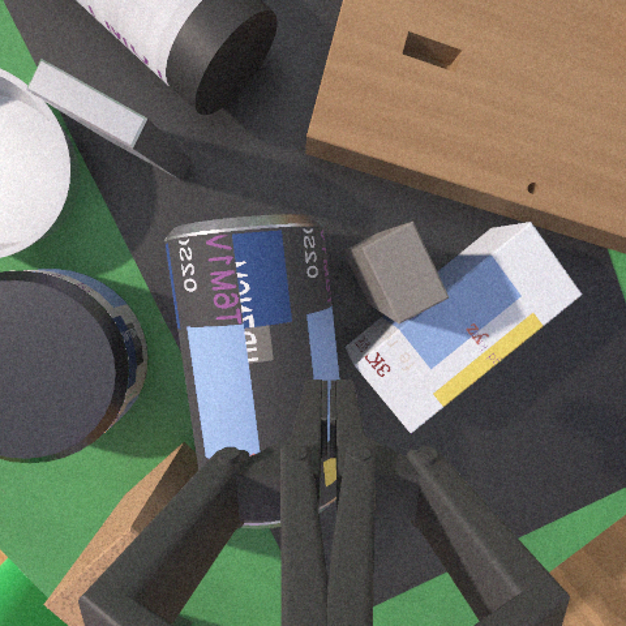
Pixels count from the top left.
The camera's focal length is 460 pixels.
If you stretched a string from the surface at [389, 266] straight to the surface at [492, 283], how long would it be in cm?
6.1 centimeters.
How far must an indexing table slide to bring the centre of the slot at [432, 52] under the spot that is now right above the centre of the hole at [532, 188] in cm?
7.3 centimeters.
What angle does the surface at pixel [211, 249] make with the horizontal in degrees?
18 deg.
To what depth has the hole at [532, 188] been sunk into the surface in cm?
0.9 centimeters.
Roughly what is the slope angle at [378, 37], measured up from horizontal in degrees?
0 deg.
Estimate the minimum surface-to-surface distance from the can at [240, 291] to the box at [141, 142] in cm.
2.6 centimeters.
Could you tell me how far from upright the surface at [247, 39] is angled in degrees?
0 deg.
